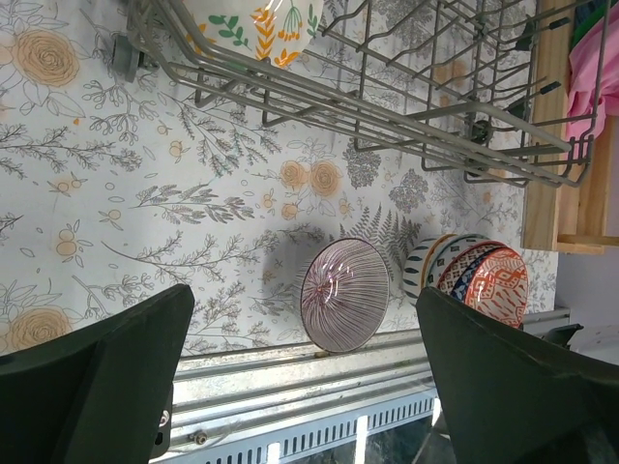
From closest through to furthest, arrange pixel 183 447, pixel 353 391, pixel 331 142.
pixel 183 447 < pixel 331 142 < pixel 353 391

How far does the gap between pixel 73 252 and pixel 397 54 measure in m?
0.41

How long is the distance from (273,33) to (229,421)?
345mm

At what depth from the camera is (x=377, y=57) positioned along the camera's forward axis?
1.347 ft

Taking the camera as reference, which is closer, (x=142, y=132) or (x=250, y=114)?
(x=142, y=132)

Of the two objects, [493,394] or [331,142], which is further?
[331,142]

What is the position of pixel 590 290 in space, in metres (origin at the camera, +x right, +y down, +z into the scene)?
(0.587, 0.111, 0.780)

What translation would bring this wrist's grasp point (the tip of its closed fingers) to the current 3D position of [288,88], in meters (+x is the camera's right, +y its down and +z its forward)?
(-0.010, -0.109, 0.078)

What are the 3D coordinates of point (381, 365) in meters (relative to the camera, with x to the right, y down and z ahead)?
(0.090, 0.165, 0.483)

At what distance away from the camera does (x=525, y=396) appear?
7.5 centimetres

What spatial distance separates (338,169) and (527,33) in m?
0.34

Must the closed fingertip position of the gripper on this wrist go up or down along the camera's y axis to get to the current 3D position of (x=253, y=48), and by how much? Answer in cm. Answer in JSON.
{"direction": "up", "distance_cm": 15.0}

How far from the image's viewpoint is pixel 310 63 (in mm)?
395

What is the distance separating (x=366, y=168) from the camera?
1.474 ft

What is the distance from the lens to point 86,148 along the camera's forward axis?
28.7 centimetres

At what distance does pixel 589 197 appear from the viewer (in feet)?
2.53

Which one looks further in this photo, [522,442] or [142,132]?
[142,132]

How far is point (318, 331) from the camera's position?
0.38m

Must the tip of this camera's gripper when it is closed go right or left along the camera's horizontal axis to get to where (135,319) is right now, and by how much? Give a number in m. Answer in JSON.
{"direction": "left", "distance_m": 0.044}

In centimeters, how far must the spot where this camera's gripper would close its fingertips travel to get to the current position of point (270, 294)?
24.2

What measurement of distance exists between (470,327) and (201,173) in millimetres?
289

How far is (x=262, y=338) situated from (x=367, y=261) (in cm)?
13.4

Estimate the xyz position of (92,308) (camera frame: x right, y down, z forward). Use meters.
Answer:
(-0.174, 0.056, 0.295)

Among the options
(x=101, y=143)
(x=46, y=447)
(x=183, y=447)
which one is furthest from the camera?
(x=183, y=447)

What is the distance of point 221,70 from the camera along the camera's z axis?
0.20m

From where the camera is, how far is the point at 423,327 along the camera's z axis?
142 millimetres

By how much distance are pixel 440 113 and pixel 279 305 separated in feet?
0.80
